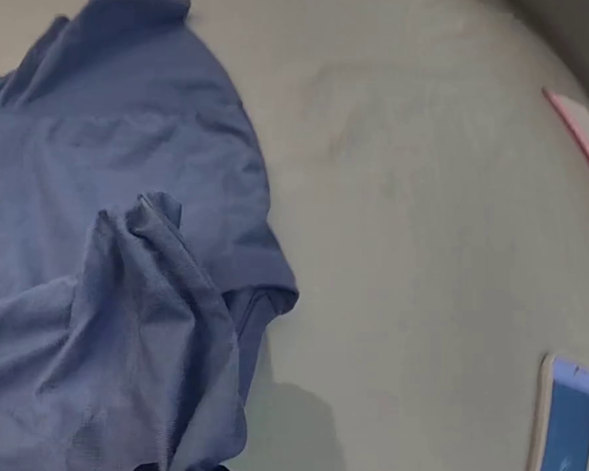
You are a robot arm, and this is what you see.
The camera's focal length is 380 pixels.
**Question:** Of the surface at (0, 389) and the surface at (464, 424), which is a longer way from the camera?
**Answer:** surface at (464, 424)

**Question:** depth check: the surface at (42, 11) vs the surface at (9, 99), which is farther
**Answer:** surface at (42, 11)

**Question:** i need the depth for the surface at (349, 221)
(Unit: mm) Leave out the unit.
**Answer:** 257

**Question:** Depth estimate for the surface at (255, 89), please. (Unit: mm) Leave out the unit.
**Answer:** 303

